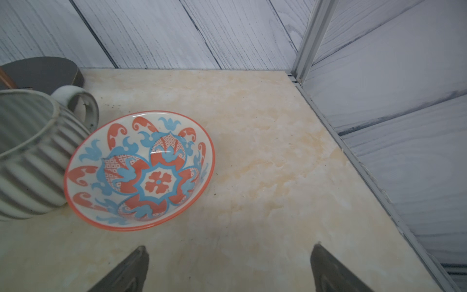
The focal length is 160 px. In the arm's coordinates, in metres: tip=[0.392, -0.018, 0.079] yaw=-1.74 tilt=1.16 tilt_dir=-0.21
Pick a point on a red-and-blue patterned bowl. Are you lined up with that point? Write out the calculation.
Red-and-blue patterned bowl: pixel (141, 171)
Where the gripper would land, going straight down: (224, 266)
Offset right in the picture: about -0.093 m
Offset up in the picture: about 0.074 m
Picture right, in the arm's axes = (cos(yaw), sin(yaw)) = (cos(-1.74), sin(-1.74)) = (-0.168, -0.986)
Picture up, in the arm's axes = (-sin(yaw), cos(yaw)) = (0.986, -0.168)
Move = offset right * picture right + offset up * picture up = -0.093 * (-0.168, -0.986) + 0.074 * (0.986, -0.168) = (0.089, 0.079) m
Goal = tip + move = (0.392, -0.018) + (0.089, 0.079) = (0.481, 0.061) m
Length of the move = sqrt(0.089^2 + 0.079^2) = 0.119 m
Lined up (within 0.02 m)? 0.119 >= 0.02, so no
